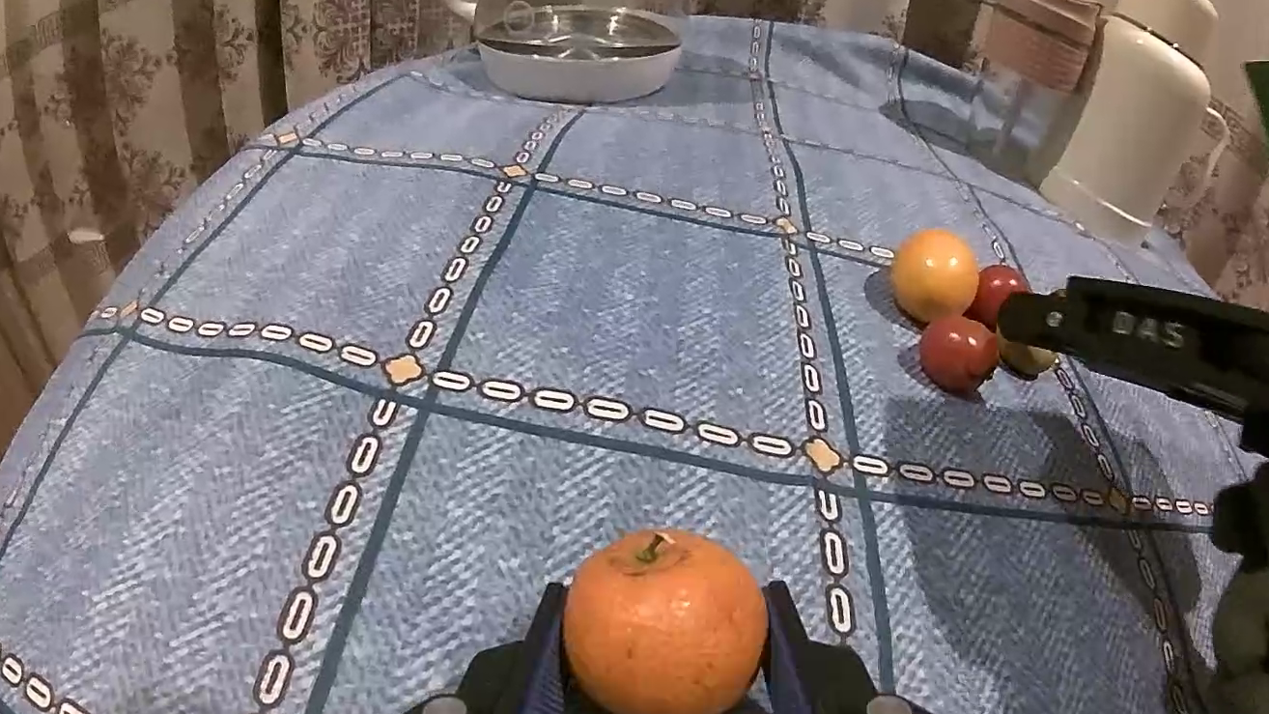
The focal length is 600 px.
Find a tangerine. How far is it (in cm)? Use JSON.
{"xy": [665, 631], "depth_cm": 9.4}
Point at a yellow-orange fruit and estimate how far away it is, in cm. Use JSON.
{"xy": [936, 273], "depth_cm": 20.7}
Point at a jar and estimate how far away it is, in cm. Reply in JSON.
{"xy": [1040, 61], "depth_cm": 30.8}
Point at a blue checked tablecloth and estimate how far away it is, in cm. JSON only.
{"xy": [480, 389], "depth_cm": 16.7}
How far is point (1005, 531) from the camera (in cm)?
16.2
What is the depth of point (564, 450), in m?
0.16
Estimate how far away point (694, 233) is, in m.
0.24
